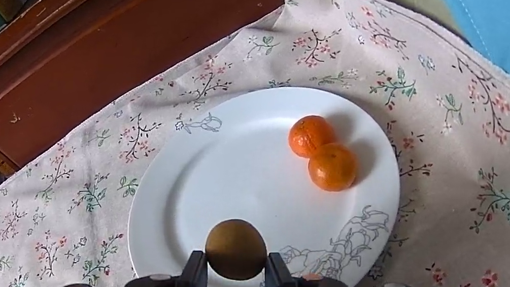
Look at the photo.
Prompt: open gripper how much for the brown kiwi?
A: 1.6 inches B: 0.9 inches
Response: B: 0.9 inches

Prompt: What's the depth to the brown kiwi?
A: 11.7 inches B: 5.6 inches
Response: B: 5.6 inches

Prompt: Depth to the white plate, please.
A: 23.0 inches B: 6.2 inches C: 12.0 inches
Response: C: 12.0 inches

